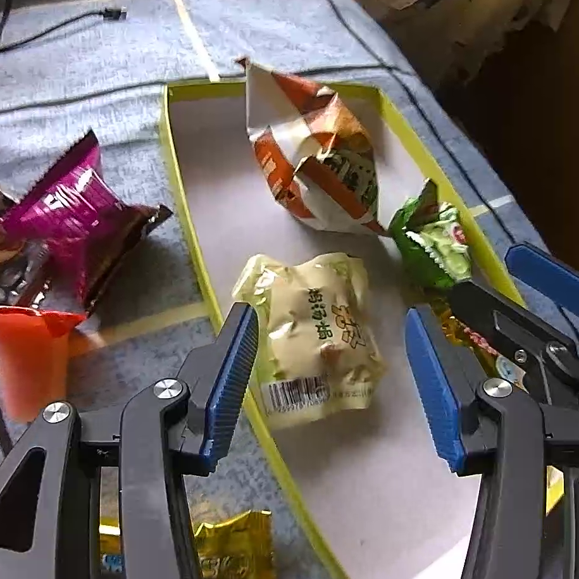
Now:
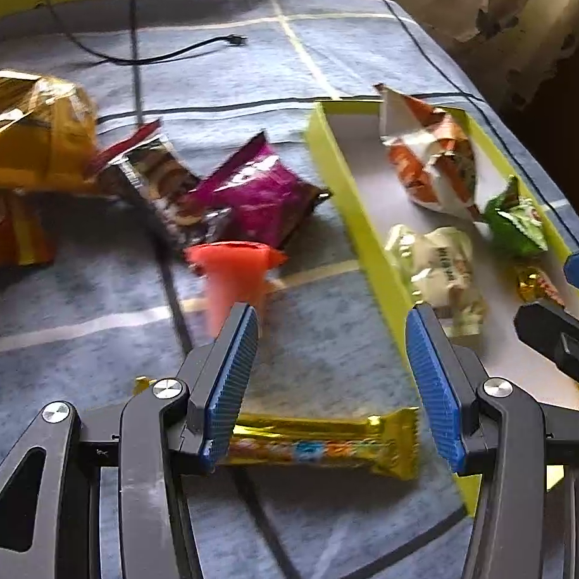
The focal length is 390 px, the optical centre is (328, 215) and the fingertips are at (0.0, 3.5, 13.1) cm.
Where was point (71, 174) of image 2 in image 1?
out of view
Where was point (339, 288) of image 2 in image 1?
[175, 344]
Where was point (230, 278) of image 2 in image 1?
[12, 348]
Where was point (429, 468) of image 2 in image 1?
[296, 571]
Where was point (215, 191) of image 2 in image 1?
[22, 221]
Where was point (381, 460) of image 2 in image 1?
[220, 576]
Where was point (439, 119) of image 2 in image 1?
[323, 104]
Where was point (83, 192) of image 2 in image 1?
out of view
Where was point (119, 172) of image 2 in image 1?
out of view
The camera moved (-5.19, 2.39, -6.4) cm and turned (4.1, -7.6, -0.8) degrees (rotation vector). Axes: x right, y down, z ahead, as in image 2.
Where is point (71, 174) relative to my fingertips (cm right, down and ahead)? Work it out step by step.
In image 1: out of view, so can't triangulate
Depth ≈ 17.4 cm
Right of the camera ≈ -13.6 cm
Down from the camera ≈ -2.2 cm
Offset = (right, down, depth) − fingertips = (-13.6, -2.2, 17.4) − (0.0, 3.5, 13.1) = (-13.6, -5.7, 4.3) cm
Between the fingers? no
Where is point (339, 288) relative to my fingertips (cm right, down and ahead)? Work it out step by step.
In image 1: (175, 344)
Lens distortion: too large to triangulate
Depth ≈ 21.7 cm
Right of the camera = (x − centre x) × depth ÷ focal length = (339 − 328) × 21.7 ÷ 390 = 0.6 cm
Down from the camera = (y − centre y) × depth ÷ focal length = (288 − 215) × 21.7 ÷ 390 = 4.1 cm
Offset = (right, down, depth) − fingertips = (0.6, 4.1, 21.7) − (0.0, 3.5, 13.1) = (0.6, 0.6, 8.6) cm
Between the fingers? no
